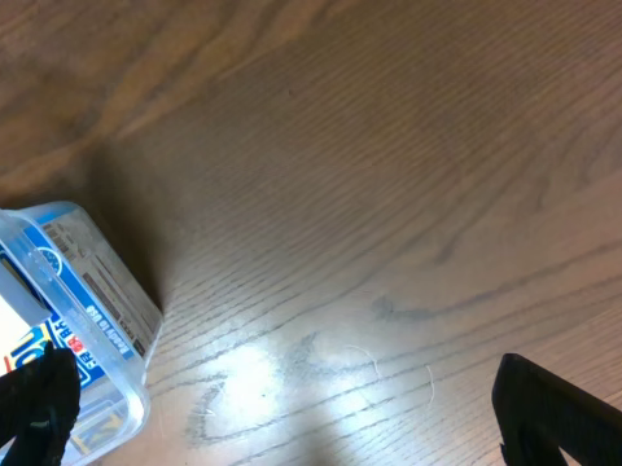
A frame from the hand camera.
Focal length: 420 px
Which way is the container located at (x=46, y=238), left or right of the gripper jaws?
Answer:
left
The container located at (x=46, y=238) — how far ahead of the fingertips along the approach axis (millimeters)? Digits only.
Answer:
110
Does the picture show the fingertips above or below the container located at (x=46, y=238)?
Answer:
below
